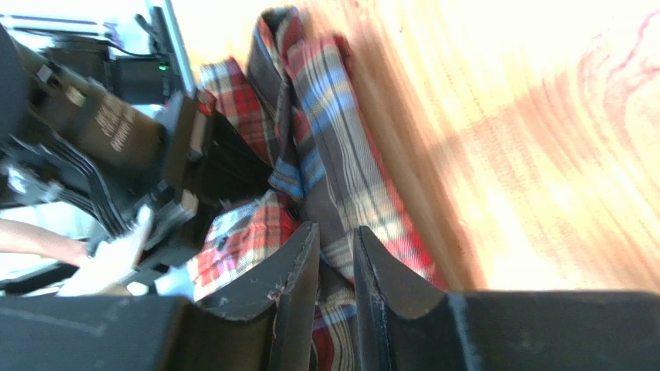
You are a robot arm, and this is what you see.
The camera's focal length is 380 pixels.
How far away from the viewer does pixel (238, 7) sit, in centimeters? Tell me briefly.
In camera coordinates, pixel (238, 7) has a depth of 33.0 cm.
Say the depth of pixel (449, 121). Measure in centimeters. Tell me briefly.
Looking through the camera, pixel (449, 121) is about 17.2 cm away.
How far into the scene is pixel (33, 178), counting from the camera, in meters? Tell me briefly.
Seen from the camera, pixel (33, 178) lies at a depth of 0.162 m.
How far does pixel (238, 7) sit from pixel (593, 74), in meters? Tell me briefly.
Pixel (593, 74) and pixel (238, 7) sit about 0.291 m from each other.
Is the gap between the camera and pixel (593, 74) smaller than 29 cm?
yes
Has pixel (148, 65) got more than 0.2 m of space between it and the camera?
yes
